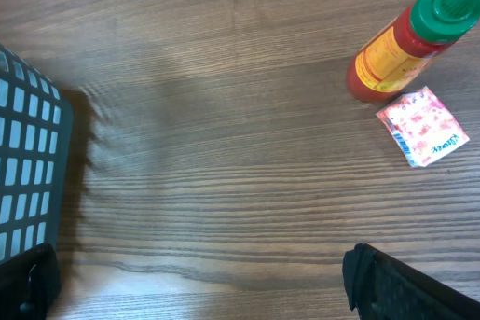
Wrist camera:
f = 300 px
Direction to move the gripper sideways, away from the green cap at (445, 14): left.
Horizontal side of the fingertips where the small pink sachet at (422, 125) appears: right
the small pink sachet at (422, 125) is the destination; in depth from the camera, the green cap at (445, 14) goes farther
